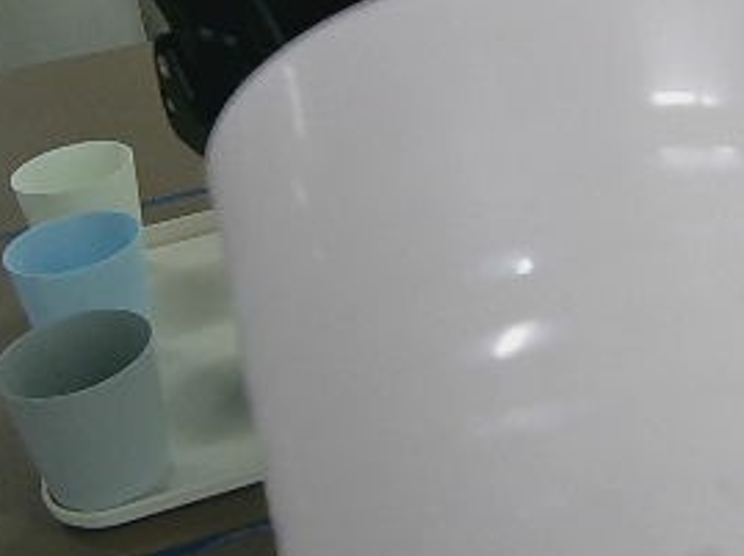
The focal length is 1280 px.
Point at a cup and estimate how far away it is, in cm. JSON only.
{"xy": [81, 388], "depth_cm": 65.4}
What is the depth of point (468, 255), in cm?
12.9
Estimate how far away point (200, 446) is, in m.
0.67
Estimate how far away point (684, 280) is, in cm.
12.9
